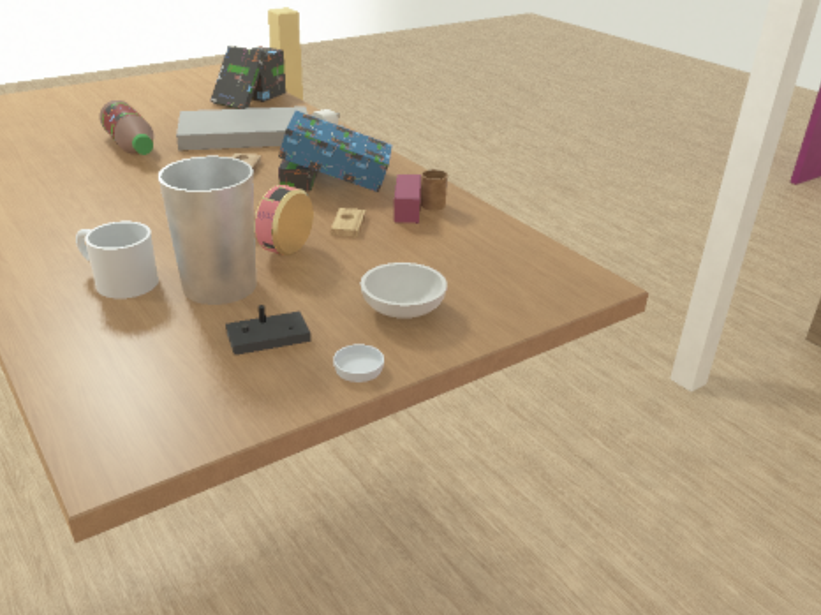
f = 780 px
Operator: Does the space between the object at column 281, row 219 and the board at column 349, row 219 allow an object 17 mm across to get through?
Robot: Yes
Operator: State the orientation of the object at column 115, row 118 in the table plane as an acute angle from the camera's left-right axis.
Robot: Approximately 58°
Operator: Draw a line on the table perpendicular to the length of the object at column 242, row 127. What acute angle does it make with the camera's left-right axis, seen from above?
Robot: Approximately 78°
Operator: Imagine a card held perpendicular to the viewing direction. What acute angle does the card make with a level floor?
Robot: Approximately 59°
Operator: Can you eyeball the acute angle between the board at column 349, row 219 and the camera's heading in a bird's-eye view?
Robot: Approximately 5°
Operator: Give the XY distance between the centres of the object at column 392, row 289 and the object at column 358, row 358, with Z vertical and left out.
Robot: Approximately 129 mm
